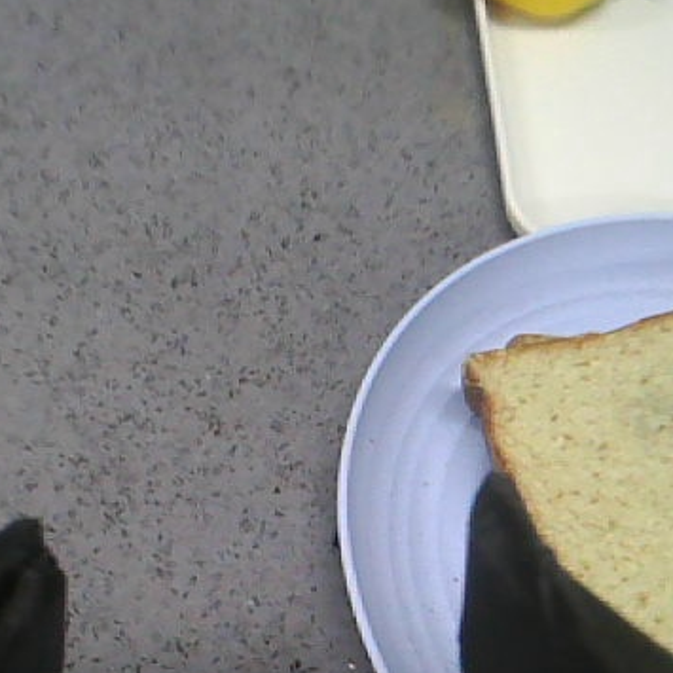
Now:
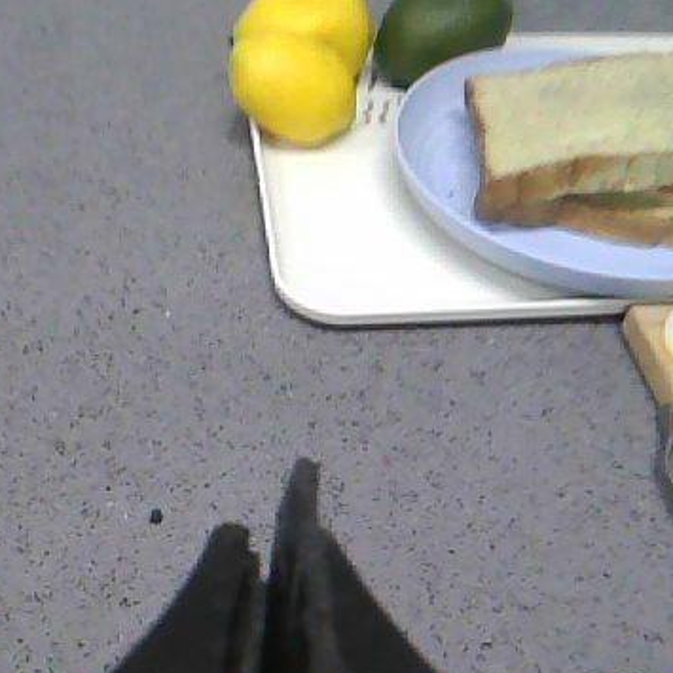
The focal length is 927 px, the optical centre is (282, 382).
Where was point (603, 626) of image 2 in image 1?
out of view
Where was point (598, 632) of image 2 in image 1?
out of view
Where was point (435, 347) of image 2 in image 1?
out of view
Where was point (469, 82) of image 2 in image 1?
out of view
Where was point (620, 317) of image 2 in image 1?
out of view
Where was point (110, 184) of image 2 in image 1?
[287, 63]
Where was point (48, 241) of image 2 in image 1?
[206, 136]
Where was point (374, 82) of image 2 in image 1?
out of view
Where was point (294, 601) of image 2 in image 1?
on the gripper
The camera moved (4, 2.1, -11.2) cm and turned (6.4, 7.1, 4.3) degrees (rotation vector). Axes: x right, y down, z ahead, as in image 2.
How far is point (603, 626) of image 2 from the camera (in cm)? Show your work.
In image 1: out of view, so can't triangulate
Estimated depth ≈ 35.4 cm
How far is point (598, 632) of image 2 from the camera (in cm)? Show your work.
In image 1: out of view, so can't triangulate
Estimated depth ≈ 35.2 cm
